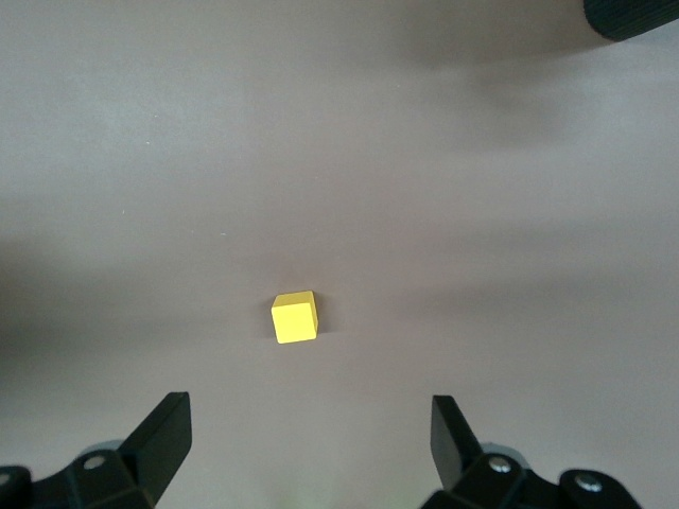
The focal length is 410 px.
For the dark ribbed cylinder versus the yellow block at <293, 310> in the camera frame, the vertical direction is up.
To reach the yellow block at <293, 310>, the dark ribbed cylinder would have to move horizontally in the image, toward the left.
